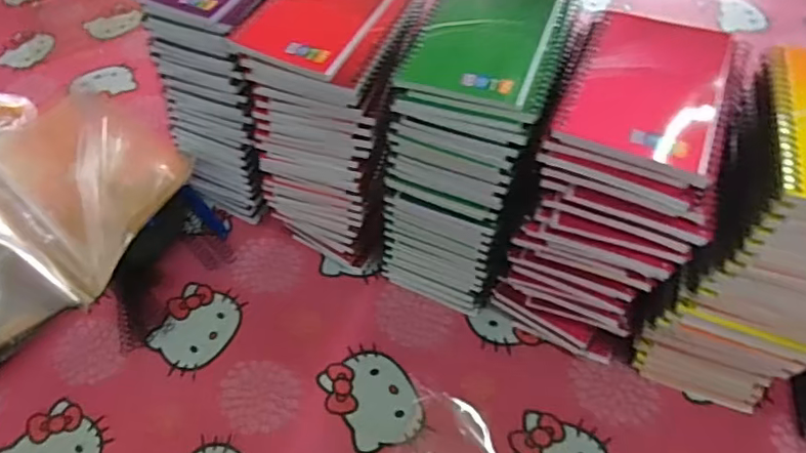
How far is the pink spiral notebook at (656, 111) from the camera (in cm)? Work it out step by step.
Endpoints: (556, 110), (717, 143)
Real span ≈ 10.2 cm
Apparent span = √((717 − 556)² + (143 − 110)²) = 164 px
Focal length ≈ 590 px
Distance from the camera = focal length × real span / apparent span = 590 × 10.2 / 164 = 36.7 cm
